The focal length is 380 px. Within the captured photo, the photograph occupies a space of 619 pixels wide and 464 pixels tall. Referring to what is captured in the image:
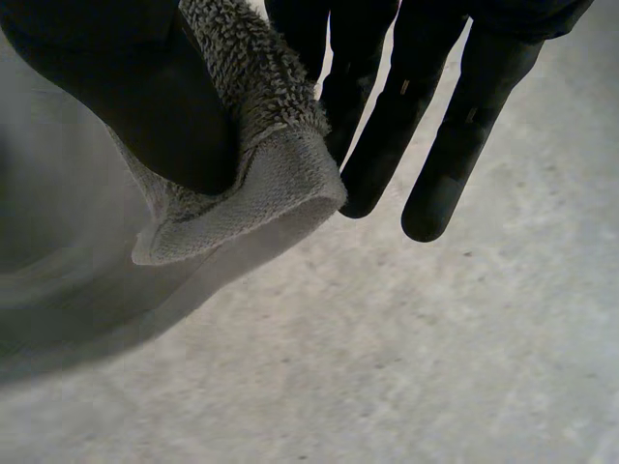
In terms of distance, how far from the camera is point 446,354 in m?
0.677

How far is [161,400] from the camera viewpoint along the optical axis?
487mm

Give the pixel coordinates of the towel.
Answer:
[262, 164]

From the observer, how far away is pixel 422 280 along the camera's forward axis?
0.667 meters

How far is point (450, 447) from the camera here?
0.667 m

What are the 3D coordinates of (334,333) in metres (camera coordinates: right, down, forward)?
(0.044, 0.164, 0.593)

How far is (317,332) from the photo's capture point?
0.583m

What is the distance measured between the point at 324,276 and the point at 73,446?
38.4 cm

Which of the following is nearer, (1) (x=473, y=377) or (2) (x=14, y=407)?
(2) (x=14, y=407)

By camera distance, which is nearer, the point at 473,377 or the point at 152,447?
the point at 152,447

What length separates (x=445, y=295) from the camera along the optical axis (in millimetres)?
685

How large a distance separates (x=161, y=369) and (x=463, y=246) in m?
0.551

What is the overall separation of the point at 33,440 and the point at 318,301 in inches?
15.31

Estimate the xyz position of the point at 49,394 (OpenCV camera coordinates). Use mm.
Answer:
(-302, 196, 445)

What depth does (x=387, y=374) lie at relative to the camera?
2.054 feet

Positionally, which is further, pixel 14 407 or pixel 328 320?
pixel 328 320

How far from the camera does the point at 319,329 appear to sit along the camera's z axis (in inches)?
23.03

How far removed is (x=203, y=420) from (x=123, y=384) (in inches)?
4.54
